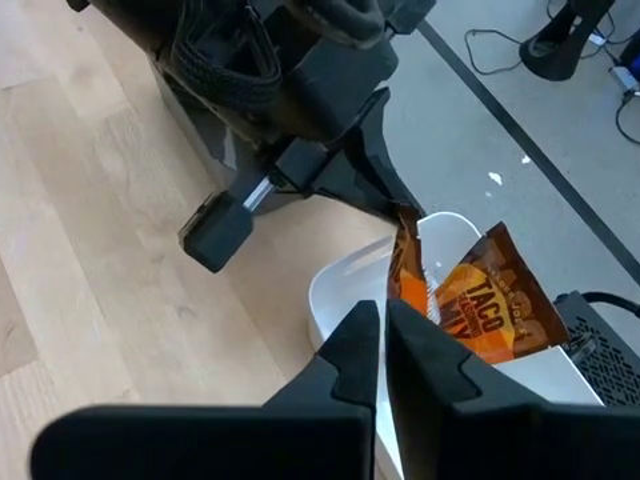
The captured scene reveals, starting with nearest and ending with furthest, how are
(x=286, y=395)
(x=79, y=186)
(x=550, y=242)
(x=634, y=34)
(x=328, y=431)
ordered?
(x=328, y=431), (x=286, y=395), (x=79, y=186), (x=550, y=242), (x=634, y=34)

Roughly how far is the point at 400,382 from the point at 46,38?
1.646 ft

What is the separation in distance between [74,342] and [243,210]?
0.203 m

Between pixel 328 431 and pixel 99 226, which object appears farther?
pixel 99 226

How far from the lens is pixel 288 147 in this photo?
0.688 feet

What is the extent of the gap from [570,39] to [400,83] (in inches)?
30.43

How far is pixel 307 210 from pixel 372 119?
7.06 inches

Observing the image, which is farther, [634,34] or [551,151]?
[634,34]

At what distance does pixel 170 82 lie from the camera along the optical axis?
0.367 meters

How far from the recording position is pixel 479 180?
1503mm

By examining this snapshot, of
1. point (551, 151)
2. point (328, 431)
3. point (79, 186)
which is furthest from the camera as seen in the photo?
point (551, 151)

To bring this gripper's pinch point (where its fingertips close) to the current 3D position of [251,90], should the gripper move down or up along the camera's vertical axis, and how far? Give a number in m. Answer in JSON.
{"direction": "up", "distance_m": 0.079}

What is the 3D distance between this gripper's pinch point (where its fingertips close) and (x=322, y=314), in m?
0.201

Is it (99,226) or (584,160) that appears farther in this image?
(584,160)

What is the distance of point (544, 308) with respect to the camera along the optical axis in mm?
247

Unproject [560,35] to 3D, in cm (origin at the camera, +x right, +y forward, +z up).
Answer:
(103.4, 179.6, 87.9)

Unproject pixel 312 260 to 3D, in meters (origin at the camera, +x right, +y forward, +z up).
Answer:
(-0.006, 0.372, -0.018)

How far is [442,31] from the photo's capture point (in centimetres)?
184.0

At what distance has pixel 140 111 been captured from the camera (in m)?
0.411

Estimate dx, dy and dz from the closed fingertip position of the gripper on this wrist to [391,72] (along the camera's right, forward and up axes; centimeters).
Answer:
(1.4, 6.4, 8.7)

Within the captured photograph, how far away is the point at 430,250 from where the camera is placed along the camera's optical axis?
347mm

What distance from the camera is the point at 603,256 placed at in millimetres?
1436

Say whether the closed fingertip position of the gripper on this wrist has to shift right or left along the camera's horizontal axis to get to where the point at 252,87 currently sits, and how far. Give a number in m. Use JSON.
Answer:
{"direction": "left", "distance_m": 0.042}

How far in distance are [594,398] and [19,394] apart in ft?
1.258

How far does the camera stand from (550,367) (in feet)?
0.949

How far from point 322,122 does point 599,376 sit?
0.703 m

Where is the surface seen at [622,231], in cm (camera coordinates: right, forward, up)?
(109.0, 149.6, 3.1)
